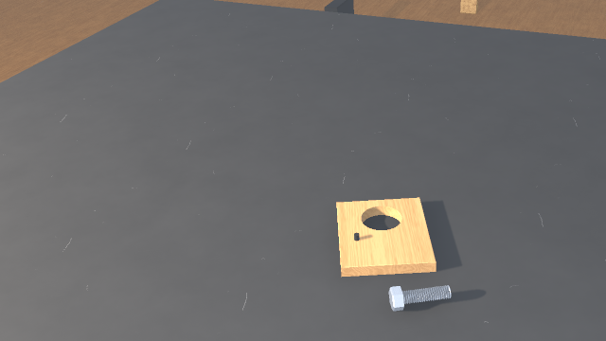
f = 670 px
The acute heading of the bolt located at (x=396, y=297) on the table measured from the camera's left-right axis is 6 degrees.
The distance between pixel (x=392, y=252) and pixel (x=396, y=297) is 6.7 centimetres.
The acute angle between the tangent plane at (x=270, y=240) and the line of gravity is 90 degrees.
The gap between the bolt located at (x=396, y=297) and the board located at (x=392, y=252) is 3.2 centimetres.
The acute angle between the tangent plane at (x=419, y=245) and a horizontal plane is 0 degrees.
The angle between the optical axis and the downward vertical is 58 degrees.
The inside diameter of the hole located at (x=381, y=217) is 4.2 centimetres.
